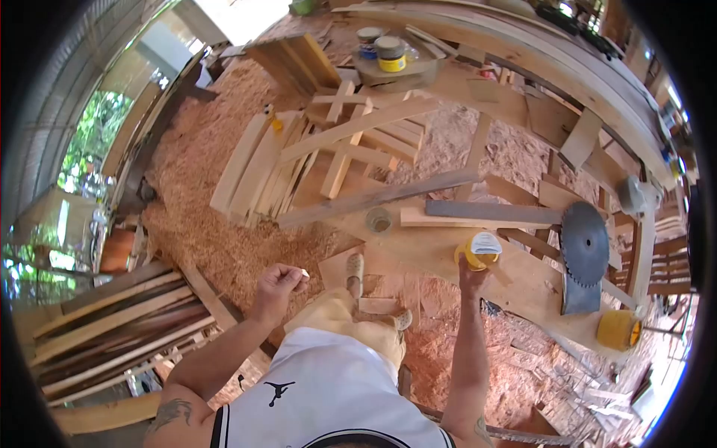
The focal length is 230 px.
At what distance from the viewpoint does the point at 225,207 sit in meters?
1.287

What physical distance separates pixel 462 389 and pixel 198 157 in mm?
2535

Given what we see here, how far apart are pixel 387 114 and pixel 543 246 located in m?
0.740

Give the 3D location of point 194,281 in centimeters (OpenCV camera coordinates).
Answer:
(-143.8, 40.5, 168.1)

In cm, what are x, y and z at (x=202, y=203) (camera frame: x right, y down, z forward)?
(-142.1, -30.7, 180.1)

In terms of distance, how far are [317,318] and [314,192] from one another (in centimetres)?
43.1

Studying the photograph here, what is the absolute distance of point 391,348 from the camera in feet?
2.261

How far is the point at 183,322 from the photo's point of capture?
1.499 m

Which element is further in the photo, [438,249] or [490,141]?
[490,141]

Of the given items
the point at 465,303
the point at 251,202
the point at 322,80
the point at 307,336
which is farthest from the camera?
the point at 251,202

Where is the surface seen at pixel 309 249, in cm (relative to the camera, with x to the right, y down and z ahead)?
(-30.8, 9.0, 158.8)

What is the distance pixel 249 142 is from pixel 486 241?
4.631ft

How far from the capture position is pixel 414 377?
3.455 feet

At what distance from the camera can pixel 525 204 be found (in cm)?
63.3

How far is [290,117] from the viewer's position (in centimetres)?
127.6

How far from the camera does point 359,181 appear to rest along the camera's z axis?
0.771 meters

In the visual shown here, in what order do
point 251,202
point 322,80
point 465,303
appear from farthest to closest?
point 251,202 → point 322,80 → point 465,303

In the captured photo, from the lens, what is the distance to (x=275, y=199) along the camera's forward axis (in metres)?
1.465

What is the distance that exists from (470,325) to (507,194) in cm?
47.2

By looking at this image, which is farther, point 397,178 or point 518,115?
point 397,178

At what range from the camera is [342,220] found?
76.4 centimetres

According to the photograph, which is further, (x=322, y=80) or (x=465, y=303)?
(x=322, y=80)

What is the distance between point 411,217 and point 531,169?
142.2 cm
